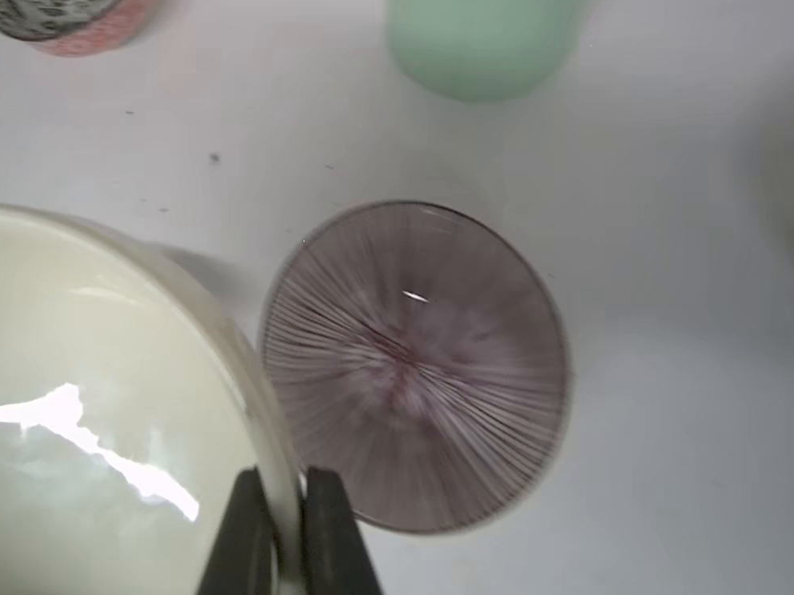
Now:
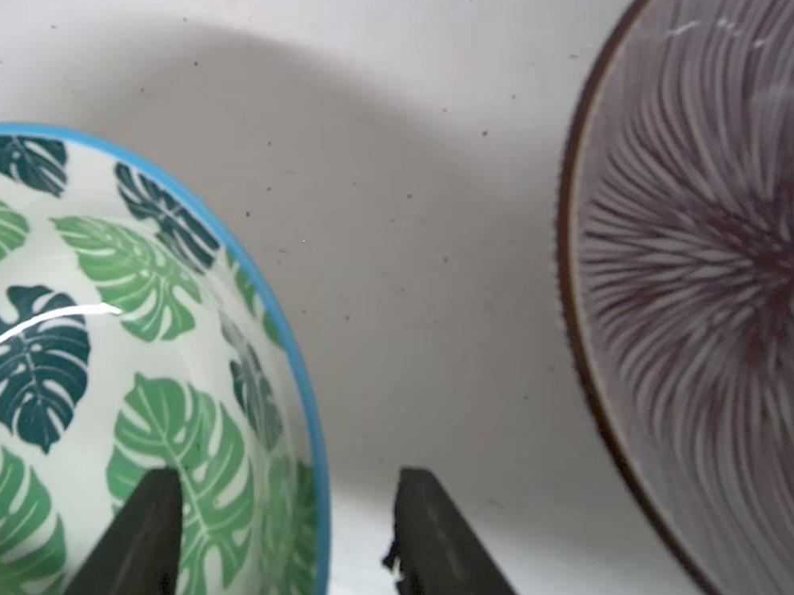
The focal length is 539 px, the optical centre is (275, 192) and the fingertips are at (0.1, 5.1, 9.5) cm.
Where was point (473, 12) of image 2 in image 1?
[287, 238]
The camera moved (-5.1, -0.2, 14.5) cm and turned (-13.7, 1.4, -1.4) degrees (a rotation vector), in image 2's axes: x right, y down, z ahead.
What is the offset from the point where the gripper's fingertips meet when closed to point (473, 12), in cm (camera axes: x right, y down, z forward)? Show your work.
In image 1: (287, 238)
Lens distortion: small
Corrected for the turn = (287, 238) rotated by (13.7, -1.4, 1.4) degrees = (274, 108)
Disparity in x = 274 - 473 = -199 px
Pixels from centre = 274 - 275 = -1 px
Depth = (focal length · move right - pixels from centre · move ahead) / disparity = (539 · (-5.1) - (-1) · 14.5) / (-199) = (-2748.9 - (-14.5)) / (-199) = -2734.4 / (-199) = 13.7 cm
Right of the camera ≈ 5.1 cm
Down from the camera ≈ -4.3 cm
Offset = (right, down, depth) - fingertips = (5.1, -4.3, 13.7) - (0.1, 5.1, 9.5) = (5.0, -9.4, 4.2) cm
Would closing now pinch that exact spot? no
